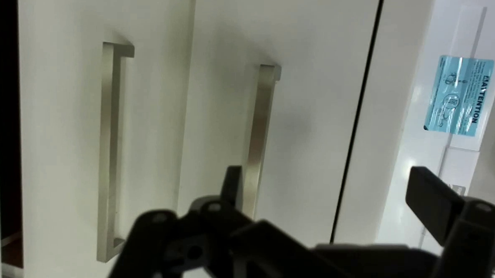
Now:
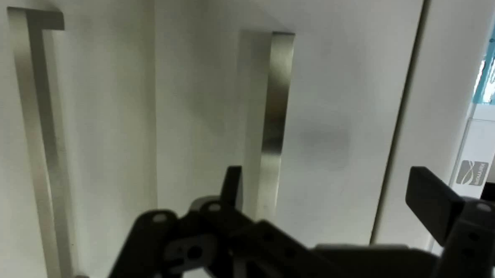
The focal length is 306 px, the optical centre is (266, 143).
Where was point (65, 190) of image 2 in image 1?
[118, 170]
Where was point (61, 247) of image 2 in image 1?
[110, 209]
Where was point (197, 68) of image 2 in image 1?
[215, 87]
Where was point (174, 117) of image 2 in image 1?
[197, 119]
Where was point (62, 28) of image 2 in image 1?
[133, 56]
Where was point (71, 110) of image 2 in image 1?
[130, 112]
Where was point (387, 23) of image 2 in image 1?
[343, 63]
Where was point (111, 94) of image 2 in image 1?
[158, 103]
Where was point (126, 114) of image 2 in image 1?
[166, 118]
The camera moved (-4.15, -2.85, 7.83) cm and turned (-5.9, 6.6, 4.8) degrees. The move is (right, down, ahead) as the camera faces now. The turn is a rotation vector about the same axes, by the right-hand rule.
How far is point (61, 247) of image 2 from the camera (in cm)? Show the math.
In image 1: (110, 209)
Lens distortion: small
With the camera's turn undone = (110, 209) rotated by (5.9, -6.6, -4.8) degrees = (72, 195)
Shift in y = 195 - 247 = -52 px
Pixels from centre = 195 - 143 = 52 px
Depth = (focal length × move down - pixels from centre × move ahead) / shift = (306 × (-2.85) - 52 × 7.83) / (-52) = (-872.1 - 407.16) / (-52) = -1279.26 / (-52) = 24.6 cm
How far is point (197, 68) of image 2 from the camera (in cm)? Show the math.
In image 1: (215, 87)
Lens distortion: small
With the camera's turn undone = (215, 87) rotated by (5.9, -6.6, -4.8) degrees = (170, 58)
Shift in x = 170 - 197 = -27 px
Pixels from centre = 170 - 266 = -96 px
Depth = (focal length × move right - pixels from centre × move ahead) / shift = (306 × (-4.15) - (-96) × 7.83) / (-27) = (-1269.9 - (-751.68)) / (-27) = -518.22 / (-27) = 19.2 cm
